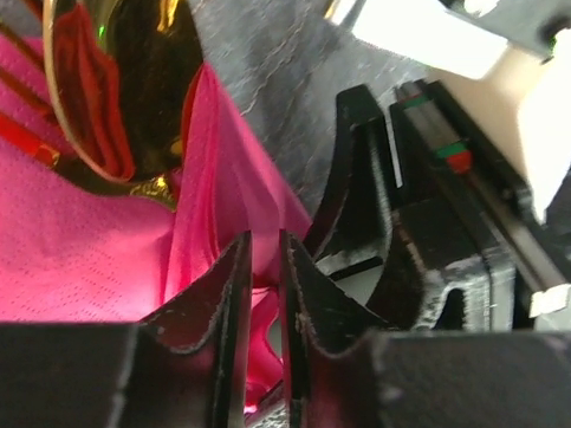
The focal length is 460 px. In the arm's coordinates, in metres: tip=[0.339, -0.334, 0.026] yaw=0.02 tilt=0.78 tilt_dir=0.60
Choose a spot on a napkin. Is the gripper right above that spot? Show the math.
Napkin: at (64, 253)
Spot straight below the gripper: (247, 231)
Error right in the image ≈ -0.056 m
Error up in the image ≈ 0.013 m (as if seen from straight overhead; perspective puts the point's pixel below the landing spot)
Image right, in the arm's axes = (cos(yaw), sin(yaw)) = (cos(0.02), sin(0.02)) = (1.000, 0.020)
Image up, in the arm's axes = (-sin(yaw), cos(yaw)) = (-0.020, 1.000)
Move = error right × image right + error up × image up = -0.056 × (1.000, 0.020) + 0.013 × (-0.020, 1.000) = (-0.056, 0.012) m
New position = tip + move = (0.339, -0.334) + (-0.056, 0.012) = (0.283, -0.322) m
Distance to move = √((-0.056)² + 0.012²) = 0.057 m
Lined up (within 0.02 m)? 0.057 ≥ 0.02, so no
